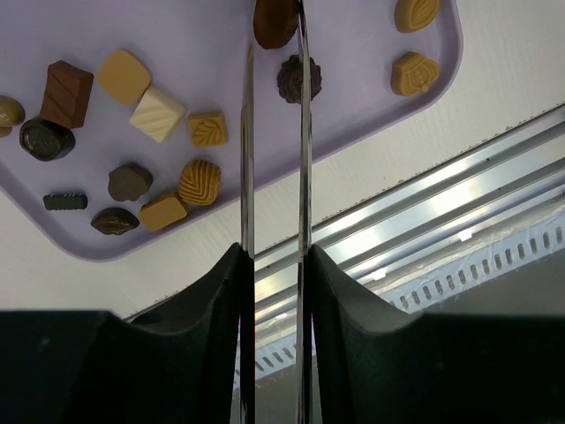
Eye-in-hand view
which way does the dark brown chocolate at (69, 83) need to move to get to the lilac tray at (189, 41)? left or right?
right

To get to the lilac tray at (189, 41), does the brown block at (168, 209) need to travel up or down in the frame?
up

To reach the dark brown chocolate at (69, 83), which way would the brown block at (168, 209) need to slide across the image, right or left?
left

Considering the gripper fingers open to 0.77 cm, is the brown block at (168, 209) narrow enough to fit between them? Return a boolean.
False

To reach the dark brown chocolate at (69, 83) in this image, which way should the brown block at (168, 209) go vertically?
up

